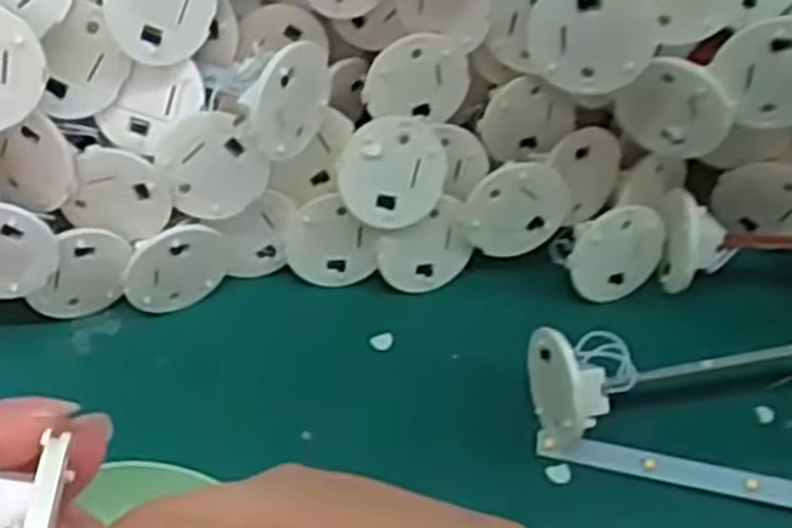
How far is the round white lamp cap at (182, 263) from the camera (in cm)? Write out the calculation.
Opposite edges: (125, 268), (228, 268)
Physical size ≈ 3.6 cm
Size in pixels = 228 - 125 = 103 px
Focal length ≈ 940 px
Depth = focal length · physical size / size in pixels = 940 · 3.6 / 103 = 32.9 cm
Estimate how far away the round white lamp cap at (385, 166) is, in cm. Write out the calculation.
Opposite edges: (391, 116), (391, 230)
Physical size ≈ 4.0 cm
Size in pixels = 230 - 116 = 114 px
Depth = focal length · physical size / size in pixels = 940 · 4.0 / 114 = 33.0 cm
